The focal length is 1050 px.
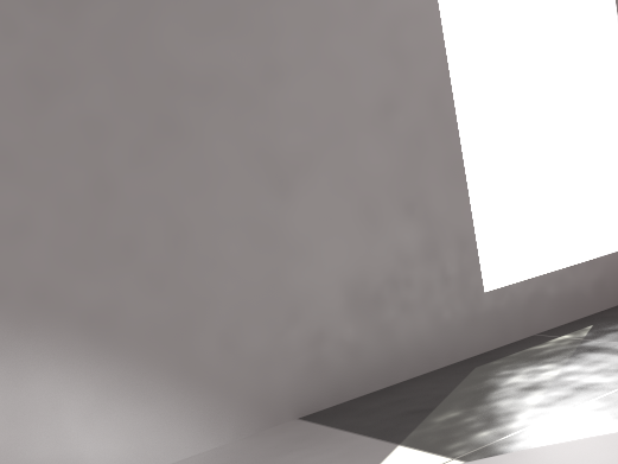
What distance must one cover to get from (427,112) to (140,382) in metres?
1.91

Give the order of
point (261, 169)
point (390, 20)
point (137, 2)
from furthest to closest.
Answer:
point (390, 20) → point (261, 169) → point (137, 2)

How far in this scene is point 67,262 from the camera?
13.8ft

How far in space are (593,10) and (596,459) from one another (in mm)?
5376

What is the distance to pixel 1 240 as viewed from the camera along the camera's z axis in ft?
13.4

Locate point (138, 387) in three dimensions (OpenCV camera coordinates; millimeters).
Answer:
(-687, 629, 4350)

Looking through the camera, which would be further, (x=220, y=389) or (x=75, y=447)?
(x=220, y=389)

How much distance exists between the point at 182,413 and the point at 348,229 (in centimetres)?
113

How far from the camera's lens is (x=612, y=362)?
4676 mm

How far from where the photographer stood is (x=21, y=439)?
4.11m

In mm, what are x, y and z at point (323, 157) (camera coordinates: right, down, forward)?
(67, -342, 4823)

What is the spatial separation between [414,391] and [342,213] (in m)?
0.89

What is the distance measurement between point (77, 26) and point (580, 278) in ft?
9.85

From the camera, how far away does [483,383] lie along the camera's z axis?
4729 mm

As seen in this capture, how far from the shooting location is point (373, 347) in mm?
4957

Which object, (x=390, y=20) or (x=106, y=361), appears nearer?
(x=106, y=361)

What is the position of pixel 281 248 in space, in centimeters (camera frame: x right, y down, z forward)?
(-12, 7, 470)

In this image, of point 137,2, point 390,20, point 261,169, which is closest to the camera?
point 137,2

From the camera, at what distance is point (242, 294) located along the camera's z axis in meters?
4.60

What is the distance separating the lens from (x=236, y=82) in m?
4.60

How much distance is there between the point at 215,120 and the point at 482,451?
5.89 ft

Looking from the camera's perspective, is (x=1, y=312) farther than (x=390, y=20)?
No

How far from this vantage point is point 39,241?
13.6ft
